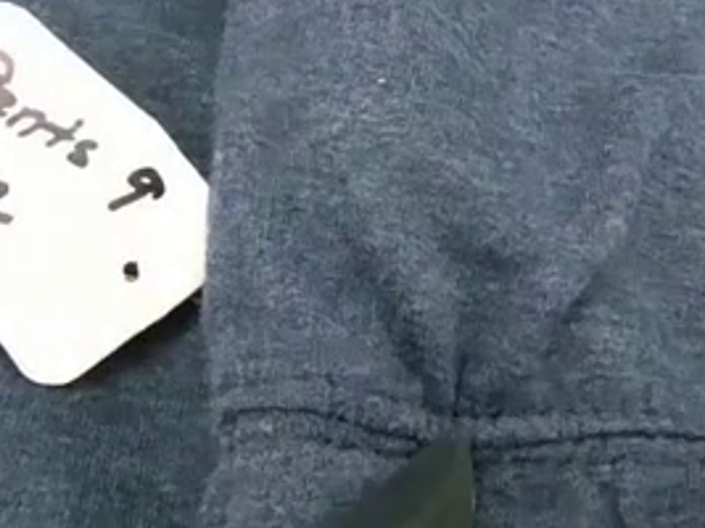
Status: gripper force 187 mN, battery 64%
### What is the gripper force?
The gripper force is 187 mN.

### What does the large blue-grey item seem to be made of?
It seems to be made of soft woven or knitted fabric.

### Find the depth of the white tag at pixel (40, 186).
I'd estimate 145 millimetres.

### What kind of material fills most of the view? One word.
Fabric

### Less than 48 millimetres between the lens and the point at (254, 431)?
Nope.

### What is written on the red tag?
The tag is white; it reads "Pants 9".

